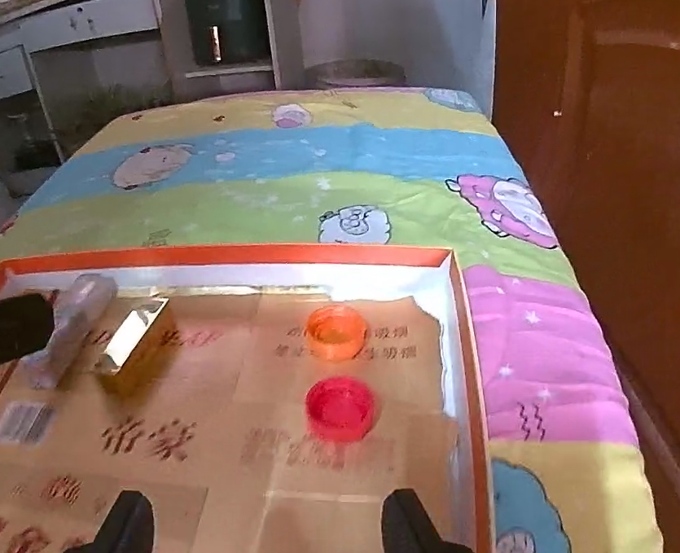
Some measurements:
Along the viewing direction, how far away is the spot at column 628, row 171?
around 46.8 cm
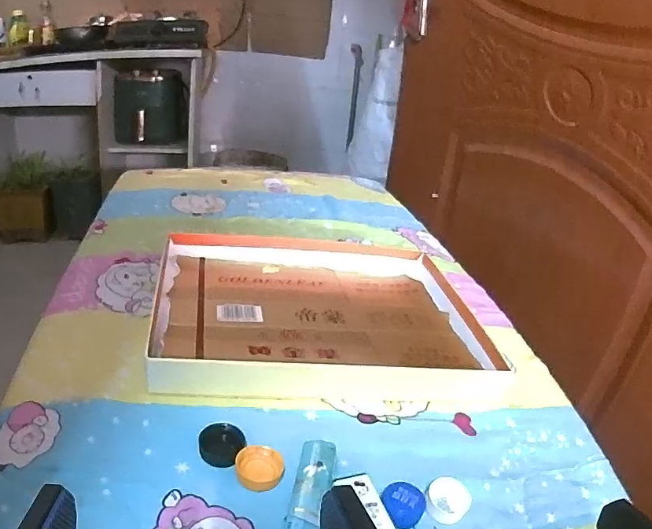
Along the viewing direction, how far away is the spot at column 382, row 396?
around 37.1 cm
